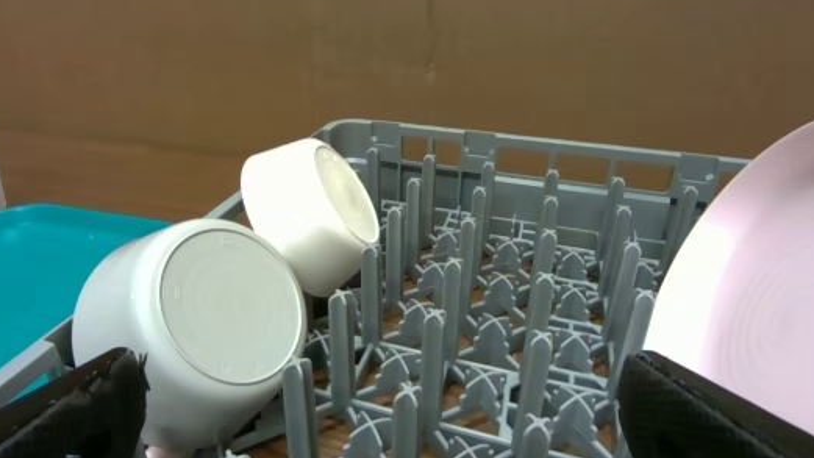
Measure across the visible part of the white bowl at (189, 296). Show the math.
Actual size ≈ 10.4 cm
Opposite edges: (125, 246), (262, 406)
Size in the image = √((262 - 125)² + (406 - 246)²) = 211 px
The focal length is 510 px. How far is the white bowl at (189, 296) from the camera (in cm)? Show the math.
Distance = focal length · actual size / size in the image = 510 · 10.4 / 211 = 25.1 cm
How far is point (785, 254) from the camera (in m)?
0.258
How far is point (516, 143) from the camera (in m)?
0.479
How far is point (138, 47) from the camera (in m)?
0.707
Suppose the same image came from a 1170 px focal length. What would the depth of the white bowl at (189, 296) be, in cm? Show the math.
Distance = focal length · actual size / size in the image = 1170 · 10.4 / 211 = 57.7 cm
